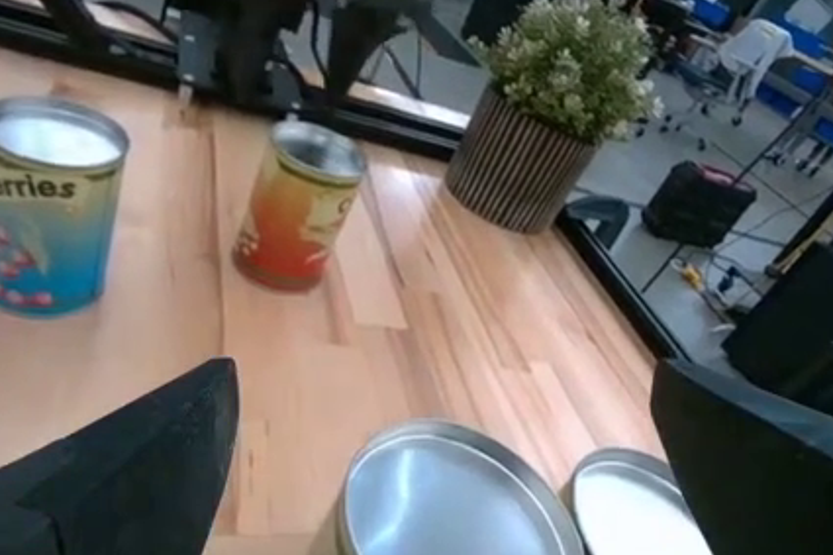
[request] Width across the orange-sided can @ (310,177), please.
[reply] The span of the orange-sided can @ (310,177) from edge to edge is 2.4 inches.
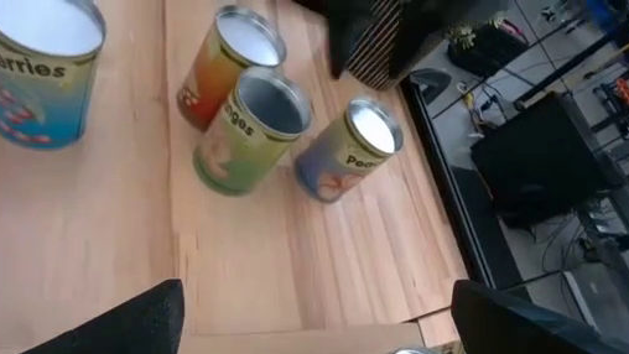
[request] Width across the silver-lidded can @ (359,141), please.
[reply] The span of the silver-lidded can @ (359,141) from edge to edge is 2.3 inches.
